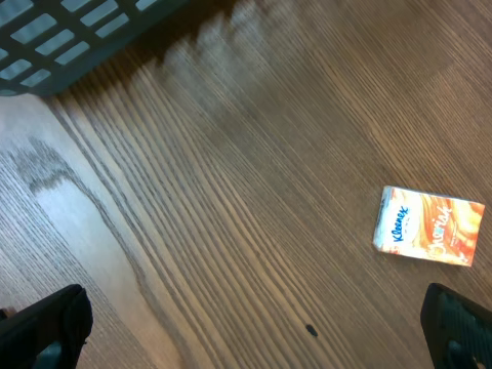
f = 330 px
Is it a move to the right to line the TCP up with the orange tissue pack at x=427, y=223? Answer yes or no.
Yes.
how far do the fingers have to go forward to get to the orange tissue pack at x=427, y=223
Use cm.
14.6 centimeters ahead.
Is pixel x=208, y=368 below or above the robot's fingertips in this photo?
In the photo, pixel x=208, y=368 is below the robot's fingertips.
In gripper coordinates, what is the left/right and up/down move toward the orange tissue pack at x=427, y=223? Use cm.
It's 13.3 centimeters right and 6.7 centimeters down in the gripper's frame.
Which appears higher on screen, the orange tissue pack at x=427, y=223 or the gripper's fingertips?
The orange tissue pack at x=427, y=223 is higher in the camera image.
